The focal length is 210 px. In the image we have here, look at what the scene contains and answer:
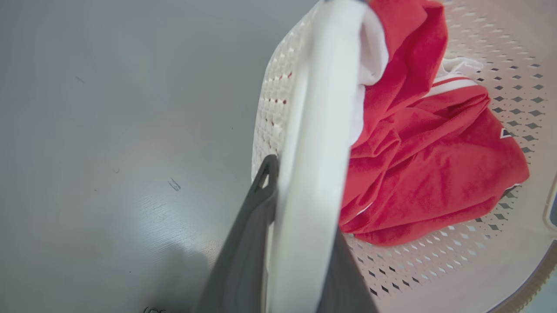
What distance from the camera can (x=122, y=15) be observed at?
152mm

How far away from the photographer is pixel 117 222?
189 mm

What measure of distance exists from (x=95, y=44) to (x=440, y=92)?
28.7 centimetres

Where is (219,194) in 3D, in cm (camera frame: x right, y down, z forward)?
(-5.8, 4.7, 21.2)

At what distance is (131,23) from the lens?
155 millimetres

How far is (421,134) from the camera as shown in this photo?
0.182 meters

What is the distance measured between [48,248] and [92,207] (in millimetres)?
56

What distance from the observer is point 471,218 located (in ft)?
0.617

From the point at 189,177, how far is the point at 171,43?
11.6cm

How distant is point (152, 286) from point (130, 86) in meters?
0.205

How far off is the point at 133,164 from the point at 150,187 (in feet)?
0.082

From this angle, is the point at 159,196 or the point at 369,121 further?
the point at 159,196

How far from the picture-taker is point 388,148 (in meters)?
0.152

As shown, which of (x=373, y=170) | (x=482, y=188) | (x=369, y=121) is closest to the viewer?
(x=369, y=121)

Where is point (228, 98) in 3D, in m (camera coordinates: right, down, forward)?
(-0.043, -0.045, 0.190)

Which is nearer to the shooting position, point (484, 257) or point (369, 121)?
point (369, 121)

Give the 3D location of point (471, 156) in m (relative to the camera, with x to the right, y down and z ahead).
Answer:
(0.181, 0.007, 0.189)

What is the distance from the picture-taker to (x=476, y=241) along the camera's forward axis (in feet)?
0.666

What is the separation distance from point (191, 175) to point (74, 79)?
0.379 feet

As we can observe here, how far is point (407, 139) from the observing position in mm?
184

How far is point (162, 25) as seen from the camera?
0.530 ft

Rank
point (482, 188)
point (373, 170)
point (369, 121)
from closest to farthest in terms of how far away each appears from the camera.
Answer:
point (369, 121) → point (373, 170) → point (482, 188)

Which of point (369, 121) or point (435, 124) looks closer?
point (369, 121)
